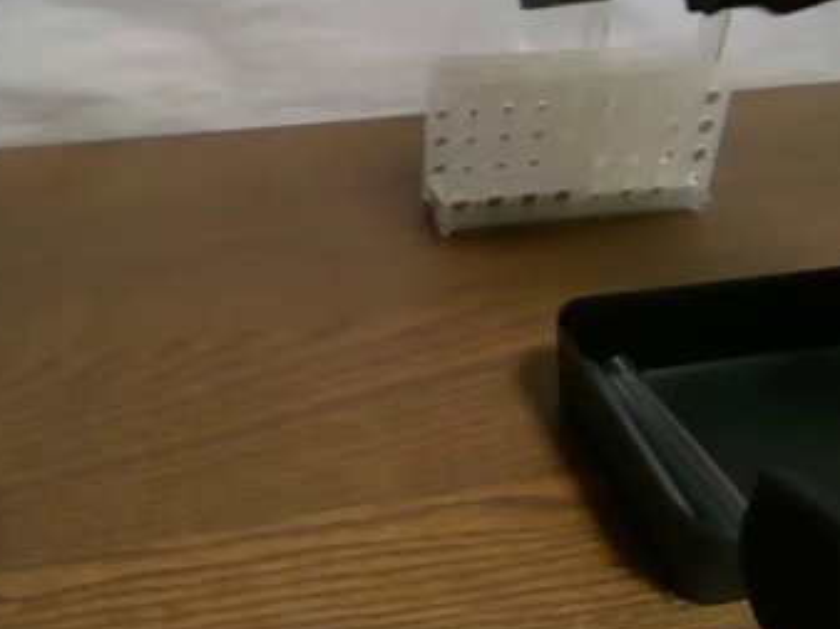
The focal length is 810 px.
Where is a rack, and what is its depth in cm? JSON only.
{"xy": [572, 142], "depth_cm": 48.0}
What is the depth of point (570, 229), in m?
0.502
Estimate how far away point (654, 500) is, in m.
0.280
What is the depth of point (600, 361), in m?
0.369
